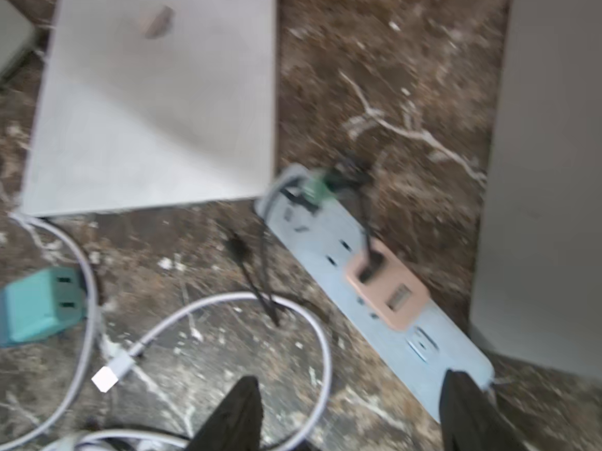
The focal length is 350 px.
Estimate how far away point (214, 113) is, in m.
0.275
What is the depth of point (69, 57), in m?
0.308
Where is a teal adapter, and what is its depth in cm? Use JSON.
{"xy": [39, 306], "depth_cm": 24.4}
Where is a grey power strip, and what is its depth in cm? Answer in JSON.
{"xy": [432, 349], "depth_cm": 20.0}
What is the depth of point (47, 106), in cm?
29.9
